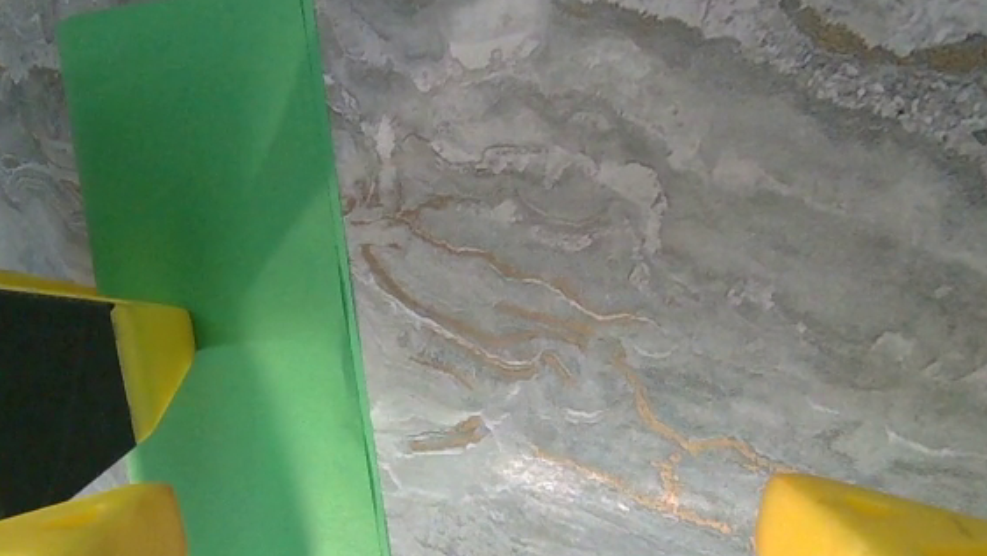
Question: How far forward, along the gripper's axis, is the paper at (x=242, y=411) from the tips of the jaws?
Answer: approx. 3.8 inches

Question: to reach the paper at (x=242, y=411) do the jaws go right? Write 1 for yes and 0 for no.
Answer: 0

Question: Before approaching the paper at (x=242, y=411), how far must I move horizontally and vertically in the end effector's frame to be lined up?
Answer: 2.6 inches left / 2.3 inches down

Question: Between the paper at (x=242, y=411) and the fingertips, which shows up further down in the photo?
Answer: the fingertips

